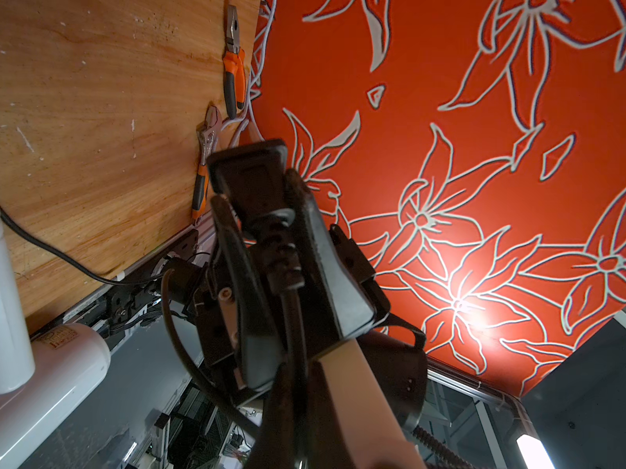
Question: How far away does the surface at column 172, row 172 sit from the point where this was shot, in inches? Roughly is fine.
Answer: Approximately 15 in.

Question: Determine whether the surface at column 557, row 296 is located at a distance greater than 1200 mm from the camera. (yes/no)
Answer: No

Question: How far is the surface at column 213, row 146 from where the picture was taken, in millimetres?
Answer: Close to 447 mm.

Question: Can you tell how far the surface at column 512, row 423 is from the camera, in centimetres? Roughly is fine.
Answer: I'd estimate 72 cm.

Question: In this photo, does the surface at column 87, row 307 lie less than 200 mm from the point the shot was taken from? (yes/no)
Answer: No

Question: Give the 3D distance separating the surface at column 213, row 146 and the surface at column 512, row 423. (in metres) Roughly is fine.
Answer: 0.95 m or so.

